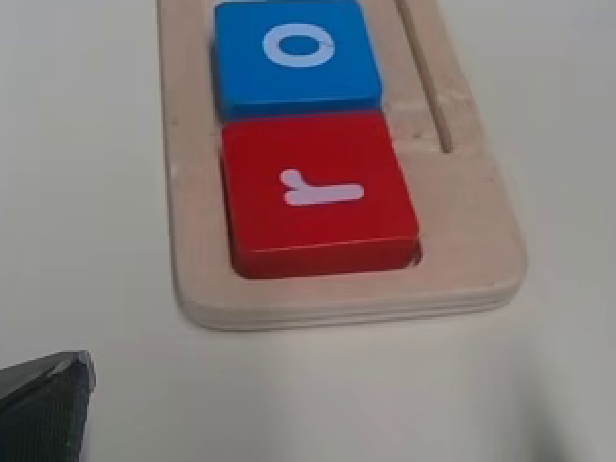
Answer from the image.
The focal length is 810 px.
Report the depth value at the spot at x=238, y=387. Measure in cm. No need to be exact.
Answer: 13 cm
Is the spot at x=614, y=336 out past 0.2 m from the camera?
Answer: no
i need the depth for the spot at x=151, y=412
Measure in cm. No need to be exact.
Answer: 12 cm
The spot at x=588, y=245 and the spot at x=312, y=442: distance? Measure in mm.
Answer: 66 mm
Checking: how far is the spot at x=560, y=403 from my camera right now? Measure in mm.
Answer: 128 mm
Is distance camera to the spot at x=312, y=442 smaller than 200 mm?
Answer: yes
